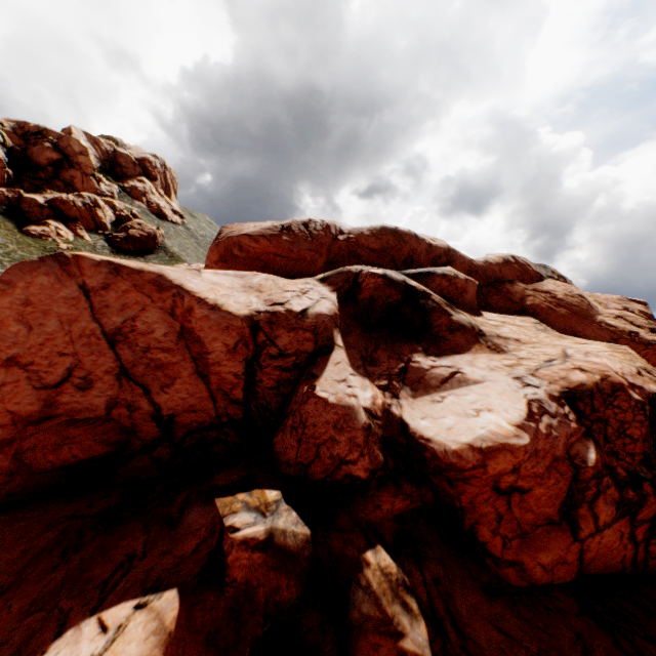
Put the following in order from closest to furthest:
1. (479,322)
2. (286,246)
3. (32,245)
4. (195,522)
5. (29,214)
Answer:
1. (195,522)
2. (479,322)
3. (286,246)
4. (32,245)
5. (29,214)

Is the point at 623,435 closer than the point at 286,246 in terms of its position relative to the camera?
Yes

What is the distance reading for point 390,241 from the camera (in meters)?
26.5

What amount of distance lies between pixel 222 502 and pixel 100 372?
30.4ft

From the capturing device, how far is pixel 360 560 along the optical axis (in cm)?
1136

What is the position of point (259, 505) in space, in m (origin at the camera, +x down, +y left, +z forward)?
(6.56, 2.51, 12.09)

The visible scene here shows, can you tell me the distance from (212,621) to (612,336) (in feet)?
106

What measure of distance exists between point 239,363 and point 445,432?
10501mm

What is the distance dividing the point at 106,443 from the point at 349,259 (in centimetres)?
2000

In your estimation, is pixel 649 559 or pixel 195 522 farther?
pixel 649 559

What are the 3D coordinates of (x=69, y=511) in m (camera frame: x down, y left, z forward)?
(7.26, 10.21, 12.94)

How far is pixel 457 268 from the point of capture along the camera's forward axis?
28094 mm

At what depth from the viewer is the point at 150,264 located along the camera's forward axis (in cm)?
1942

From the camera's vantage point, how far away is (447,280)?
23.9m

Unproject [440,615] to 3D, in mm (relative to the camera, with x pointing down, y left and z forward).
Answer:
(9485, -3703, 10820)

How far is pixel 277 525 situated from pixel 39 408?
1261cm

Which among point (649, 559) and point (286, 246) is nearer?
point (649, 559)

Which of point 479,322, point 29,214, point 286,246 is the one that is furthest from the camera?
point 29,214

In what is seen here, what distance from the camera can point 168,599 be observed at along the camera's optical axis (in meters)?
10.6

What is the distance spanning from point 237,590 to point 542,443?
1247cm

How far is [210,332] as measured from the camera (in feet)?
55.2

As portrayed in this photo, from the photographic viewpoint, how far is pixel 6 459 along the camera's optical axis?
14477mm

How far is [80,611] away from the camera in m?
9.99
